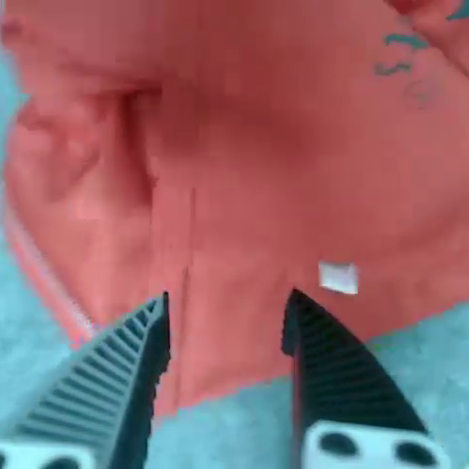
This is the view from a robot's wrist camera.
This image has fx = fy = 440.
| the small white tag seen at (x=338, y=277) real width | 0.7in |
